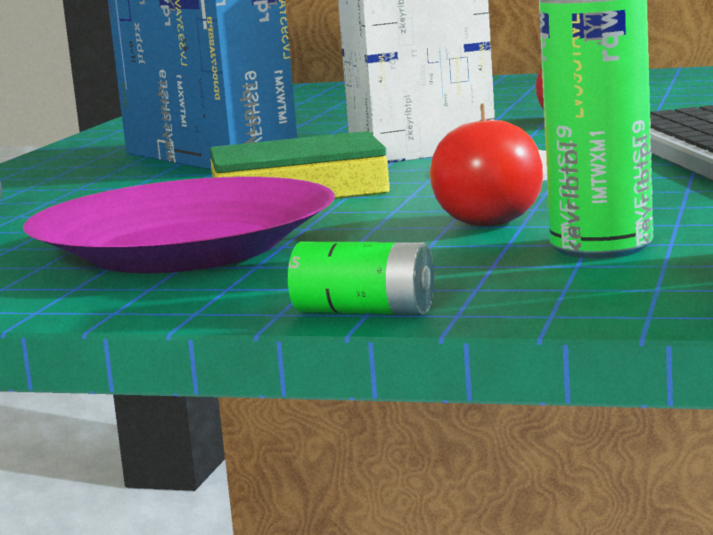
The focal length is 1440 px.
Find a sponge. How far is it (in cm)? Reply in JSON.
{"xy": [312, 161], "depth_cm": 91.6}
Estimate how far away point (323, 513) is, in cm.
164.5
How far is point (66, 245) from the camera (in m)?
0.75
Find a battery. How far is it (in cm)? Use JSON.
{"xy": [361, 277], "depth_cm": 65.1}
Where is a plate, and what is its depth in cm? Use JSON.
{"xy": [180, 222], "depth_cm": 87.3}
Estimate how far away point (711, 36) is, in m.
1.39
